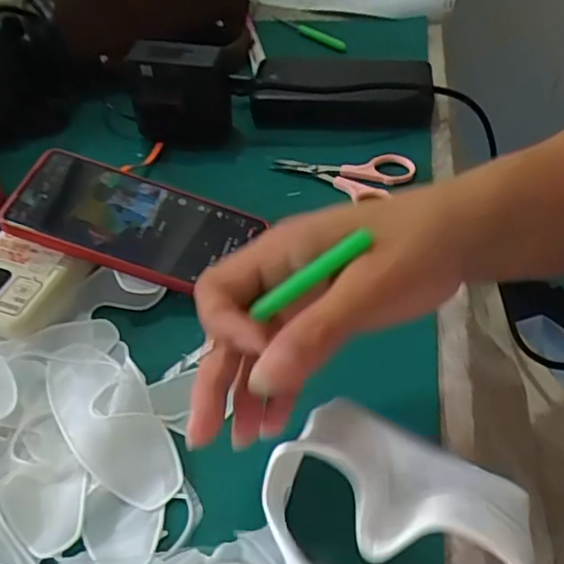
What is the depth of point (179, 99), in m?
0.462
